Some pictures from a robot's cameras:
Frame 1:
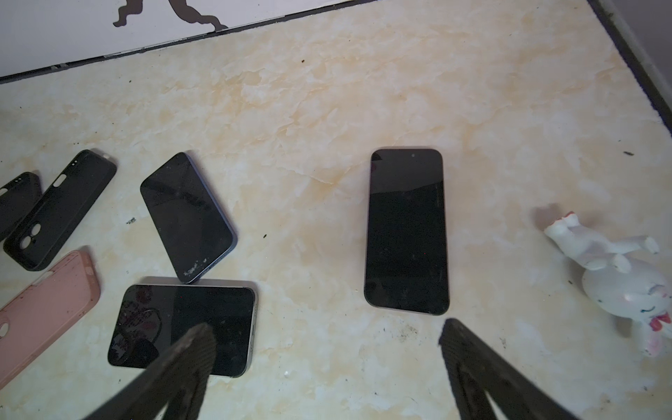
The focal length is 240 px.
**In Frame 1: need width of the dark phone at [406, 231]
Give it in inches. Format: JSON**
{"value_in": 2.8}

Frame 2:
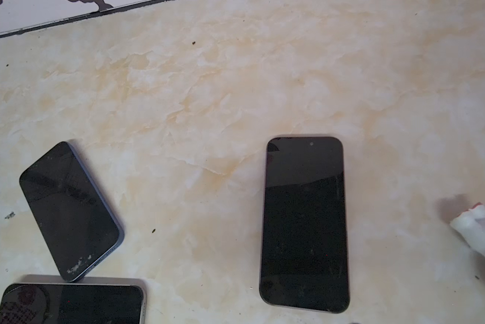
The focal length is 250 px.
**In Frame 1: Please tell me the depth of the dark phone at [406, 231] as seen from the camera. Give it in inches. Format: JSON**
{"value_in": 8.6}

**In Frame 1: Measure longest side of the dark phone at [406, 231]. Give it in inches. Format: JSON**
{"value_in": 5.7}

